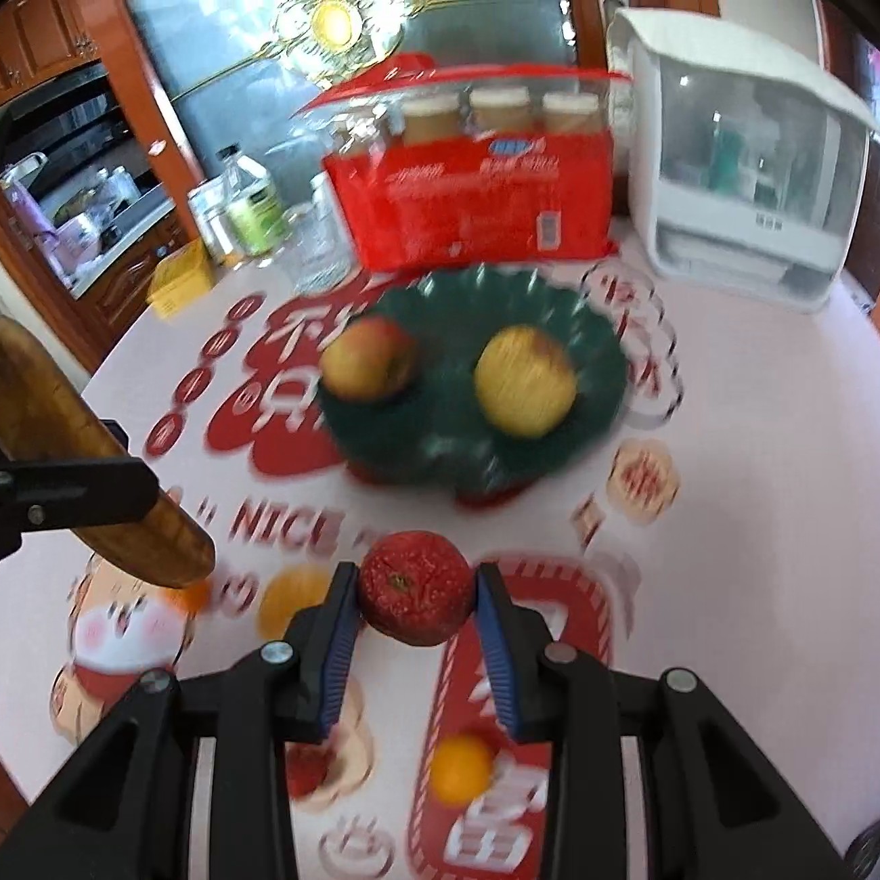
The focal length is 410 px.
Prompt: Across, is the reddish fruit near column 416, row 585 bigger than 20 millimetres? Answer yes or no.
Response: Yes.

